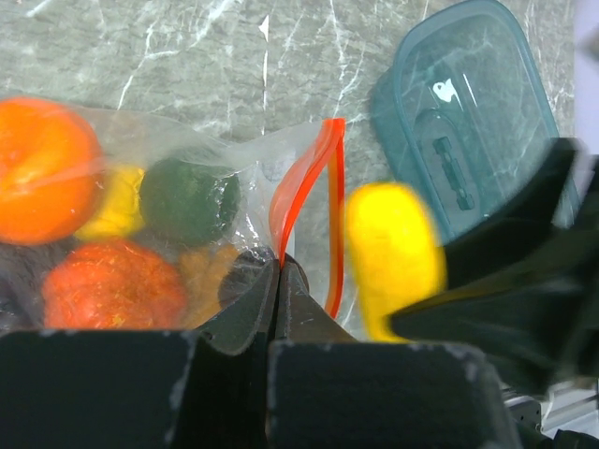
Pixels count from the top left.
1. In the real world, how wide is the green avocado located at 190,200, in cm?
6.8
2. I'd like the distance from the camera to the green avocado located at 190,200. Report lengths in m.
0.264
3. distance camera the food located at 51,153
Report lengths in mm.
208
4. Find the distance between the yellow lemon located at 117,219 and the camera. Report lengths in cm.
24.0
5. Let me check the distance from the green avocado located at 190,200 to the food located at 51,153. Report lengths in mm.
88
